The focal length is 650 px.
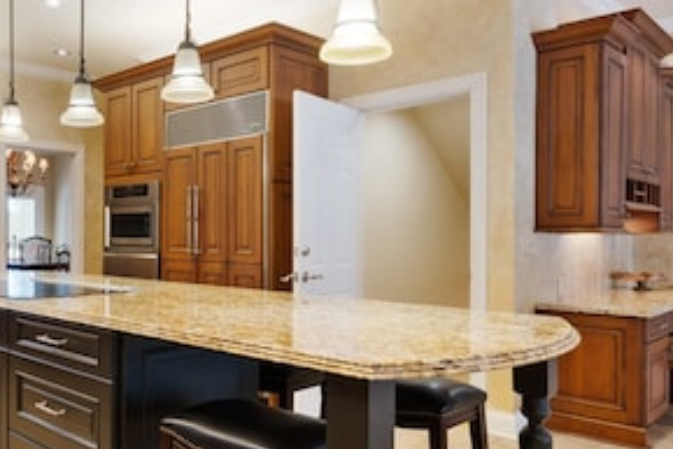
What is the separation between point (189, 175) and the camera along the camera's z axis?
4.68m

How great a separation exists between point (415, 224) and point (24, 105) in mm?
4008

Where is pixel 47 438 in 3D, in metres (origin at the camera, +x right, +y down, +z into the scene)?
(-1.00, 0.75, 2.07)

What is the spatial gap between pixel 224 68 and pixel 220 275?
1.46m

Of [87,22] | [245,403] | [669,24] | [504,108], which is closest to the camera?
[245,403]

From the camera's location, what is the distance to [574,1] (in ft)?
16.4

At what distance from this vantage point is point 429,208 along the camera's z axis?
6.56 meters

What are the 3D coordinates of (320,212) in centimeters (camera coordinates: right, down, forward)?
(-14, -7, 419)

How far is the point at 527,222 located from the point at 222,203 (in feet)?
6.27

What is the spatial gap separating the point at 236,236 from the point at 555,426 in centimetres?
227

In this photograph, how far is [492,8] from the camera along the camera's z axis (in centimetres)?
427

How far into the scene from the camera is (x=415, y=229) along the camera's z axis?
21.0ft

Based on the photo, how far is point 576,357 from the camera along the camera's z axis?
427 centimetres

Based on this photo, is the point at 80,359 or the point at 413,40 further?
the point at 413,40

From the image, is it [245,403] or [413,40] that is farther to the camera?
[413,40]

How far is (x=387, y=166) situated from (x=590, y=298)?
6.74ft

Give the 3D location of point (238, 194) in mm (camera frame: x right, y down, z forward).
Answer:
(-689, -203, 4408)

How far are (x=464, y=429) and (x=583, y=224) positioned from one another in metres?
1.41

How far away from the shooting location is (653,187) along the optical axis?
5.34m

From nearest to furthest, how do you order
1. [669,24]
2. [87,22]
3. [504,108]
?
[504,108] < [87,22] < [669,24]

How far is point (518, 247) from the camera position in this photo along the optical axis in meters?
4.19

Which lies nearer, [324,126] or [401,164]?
[324,126]

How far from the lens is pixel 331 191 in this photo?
4.32 m
